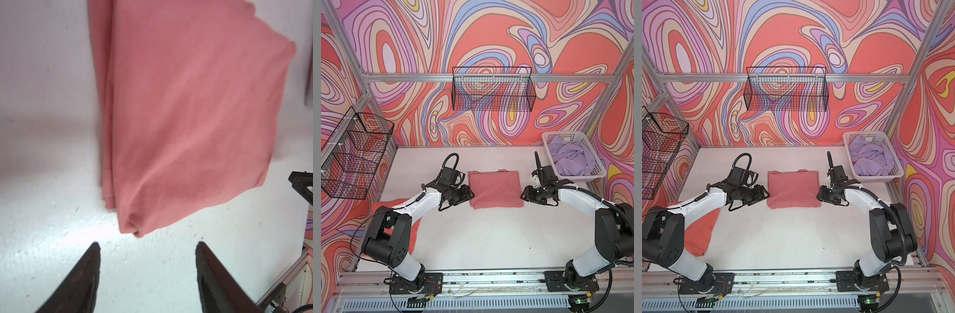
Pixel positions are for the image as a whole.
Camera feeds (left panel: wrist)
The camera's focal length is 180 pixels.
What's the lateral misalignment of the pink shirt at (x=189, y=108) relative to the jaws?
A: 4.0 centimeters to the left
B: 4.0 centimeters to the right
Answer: B
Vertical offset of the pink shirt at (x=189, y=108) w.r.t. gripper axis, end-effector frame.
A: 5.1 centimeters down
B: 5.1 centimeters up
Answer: B
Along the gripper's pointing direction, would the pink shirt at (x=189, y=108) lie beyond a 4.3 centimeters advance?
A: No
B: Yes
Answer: B
